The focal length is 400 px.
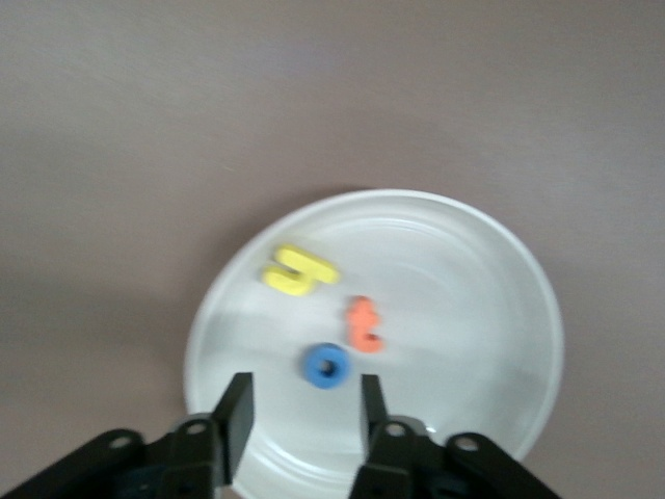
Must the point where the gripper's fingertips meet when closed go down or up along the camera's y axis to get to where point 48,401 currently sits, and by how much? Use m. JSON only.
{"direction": "down", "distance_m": 0.024}

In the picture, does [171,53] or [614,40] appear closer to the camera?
[171,53]

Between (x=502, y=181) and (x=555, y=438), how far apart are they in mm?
174

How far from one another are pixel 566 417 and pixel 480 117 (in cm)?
19.9

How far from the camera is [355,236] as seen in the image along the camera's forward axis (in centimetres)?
21.3

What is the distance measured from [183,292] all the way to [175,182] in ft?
0.192

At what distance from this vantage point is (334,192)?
214 millimetres

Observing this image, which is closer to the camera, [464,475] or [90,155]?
[464,475]

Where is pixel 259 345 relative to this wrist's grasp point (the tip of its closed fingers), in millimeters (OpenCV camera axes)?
(-31, -8, 56)

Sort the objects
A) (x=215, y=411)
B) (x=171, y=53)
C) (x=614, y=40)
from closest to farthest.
(x=215, y=411), (x=171, y=53), (x=614, y=40)

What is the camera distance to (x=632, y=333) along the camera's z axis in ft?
0.826

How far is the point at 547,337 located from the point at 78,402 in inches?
10.40

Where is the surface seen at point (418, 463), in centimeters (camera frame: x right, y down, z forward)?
(2.2, 5.7, 10.7)

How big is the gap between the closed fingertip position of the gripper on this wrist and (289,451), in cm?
9.4

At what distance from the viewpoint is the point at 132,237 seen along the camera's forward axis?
0.207m

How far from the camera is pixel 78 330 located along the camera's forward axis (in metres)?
0.214

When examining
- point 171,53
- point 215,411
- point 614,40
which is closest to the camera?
point 215,411

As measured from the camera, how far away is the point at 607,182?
0.229m

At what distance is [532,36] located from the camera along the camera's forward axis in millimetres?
208

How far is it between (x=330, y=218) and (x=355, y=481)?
13.4cm

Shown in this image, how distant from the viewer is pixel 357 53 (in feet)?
0.658

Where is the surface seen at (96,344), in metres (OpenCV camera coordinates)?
(-0.130, 0.051, 0.217)

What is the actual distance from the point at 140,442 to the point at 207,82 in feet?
0.527

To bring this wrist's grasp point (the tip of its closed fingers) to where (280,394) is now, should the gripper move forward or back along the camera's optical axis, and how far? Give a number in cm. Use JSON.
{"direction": "forward", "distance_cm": 6.4}

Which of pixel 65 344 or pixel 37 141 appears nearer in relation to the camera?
pixel 37 141

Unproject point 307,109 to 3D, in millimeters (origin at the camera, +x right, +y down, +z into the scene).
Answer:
(-14, -72, 203)

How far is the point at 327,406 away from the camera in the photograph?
0.234 meters
